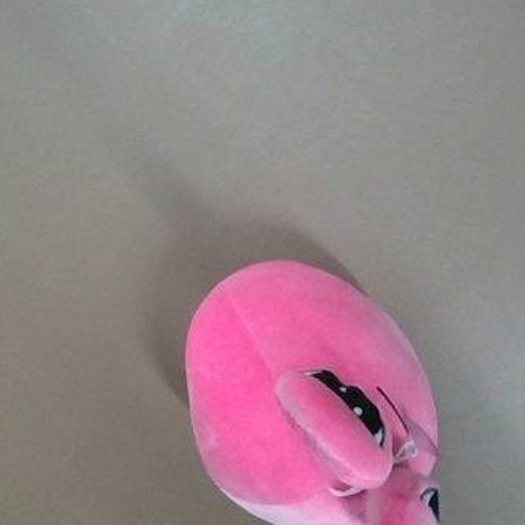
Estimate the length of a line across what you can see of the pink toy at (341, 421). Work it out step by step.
Actual size ~ 13.7 cm
Opposite edges: (194, 427), (436, 418)
Apparent size = sqrt((436 - 194)**2 + (427 - 418)**2) = 242 px
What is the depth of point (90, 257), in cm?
43.6
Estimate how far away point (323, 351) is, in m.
0.305
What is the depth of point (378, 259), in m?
0.414
